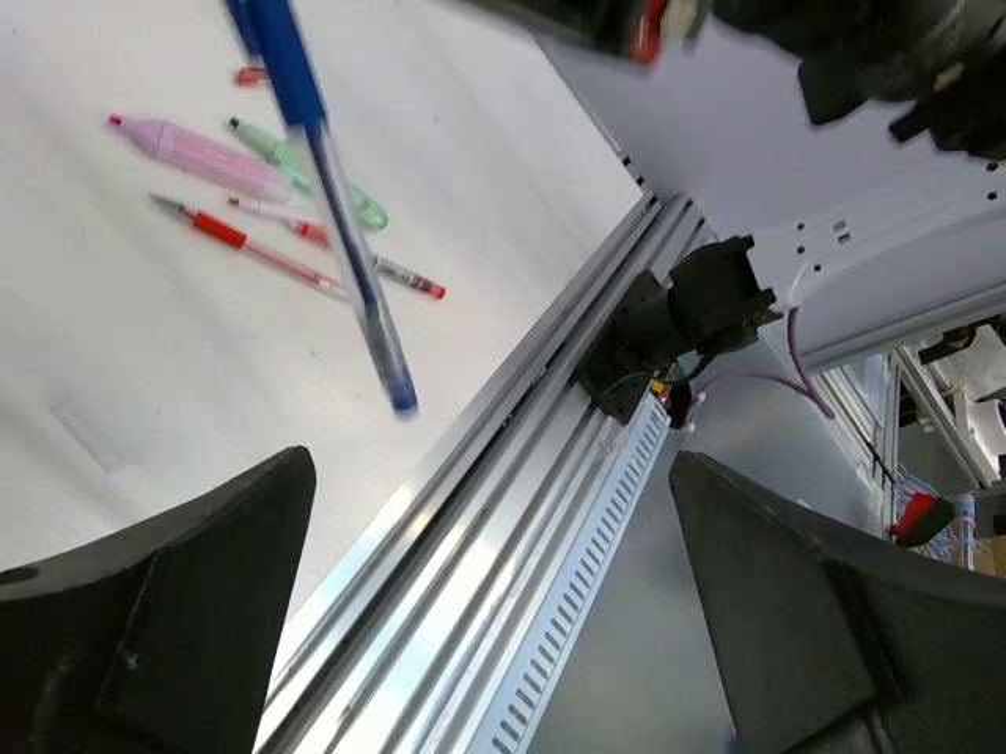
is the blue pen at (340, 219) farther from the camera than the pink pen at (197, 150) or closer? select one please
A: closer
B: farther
A

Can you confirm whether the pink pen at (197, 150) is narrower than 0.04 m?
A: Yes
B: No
A

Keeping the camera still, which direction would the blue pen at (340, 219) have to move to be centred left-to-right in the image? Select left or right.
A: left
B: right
B

